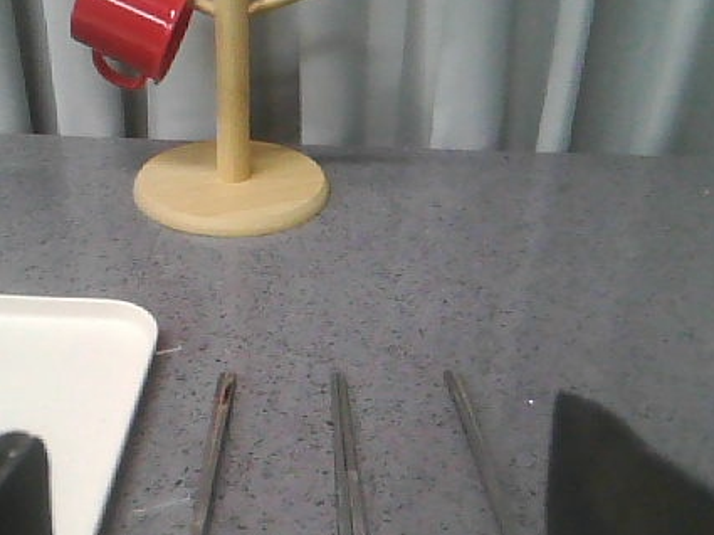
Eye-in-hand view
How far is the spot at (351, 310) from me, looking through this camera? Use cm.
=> about 50.4 centimetres
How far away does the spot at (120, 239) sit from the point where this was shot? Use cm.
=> about 55.6 centimetres
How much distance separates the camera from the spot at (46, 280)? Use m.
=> about 0.508 metres
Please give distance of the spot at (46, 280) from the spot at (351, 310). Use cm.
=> about 19.3 centimetres
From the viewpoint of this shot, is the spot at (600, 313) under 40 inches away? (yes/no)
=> yes
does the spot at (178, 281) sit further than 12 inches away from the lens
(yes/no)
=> yes
